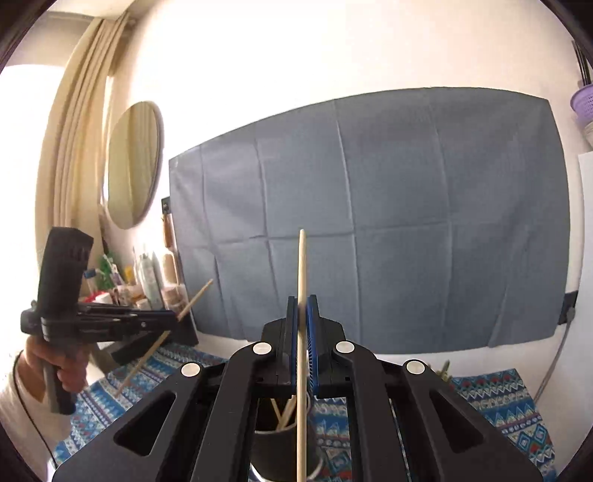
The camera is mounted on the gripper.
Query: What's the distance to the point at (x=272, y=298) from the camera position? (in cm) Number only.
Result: 57.9
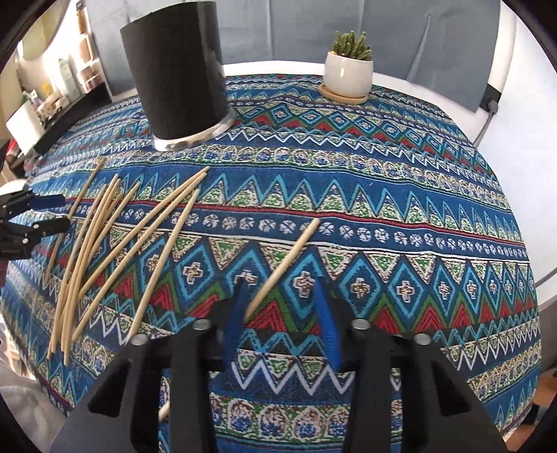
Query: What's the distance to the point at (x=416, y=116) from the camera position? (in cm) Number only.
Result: 26.8
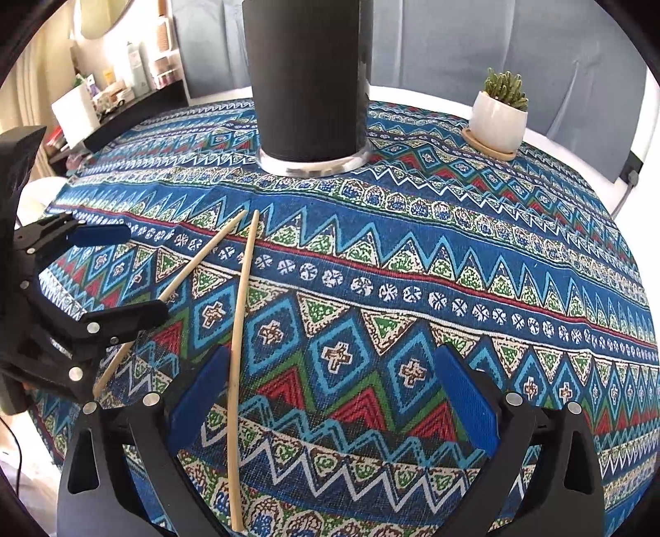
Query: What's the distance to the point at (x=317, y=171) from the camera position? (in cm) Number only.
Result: 20.1
